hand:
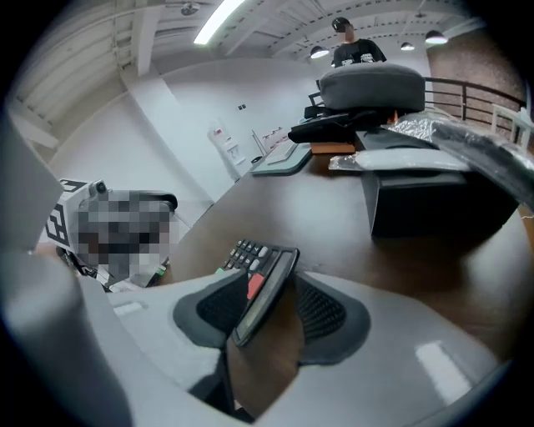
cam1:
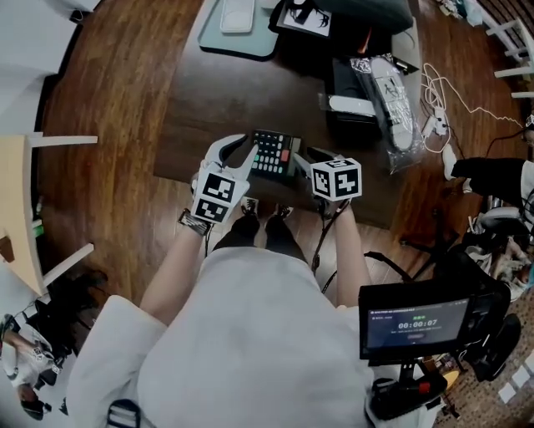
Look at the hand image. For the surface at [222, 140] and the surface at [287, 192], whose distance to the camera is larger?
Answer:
surface at [222, 140]
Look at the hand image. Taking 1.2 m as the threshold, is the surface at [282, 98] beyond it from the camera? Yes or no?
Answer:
yes
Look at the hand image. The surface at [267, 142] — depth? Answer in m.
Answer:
2.80
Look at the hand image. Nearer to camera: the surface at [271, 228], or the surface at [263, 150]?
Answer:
surface at [271, 228]
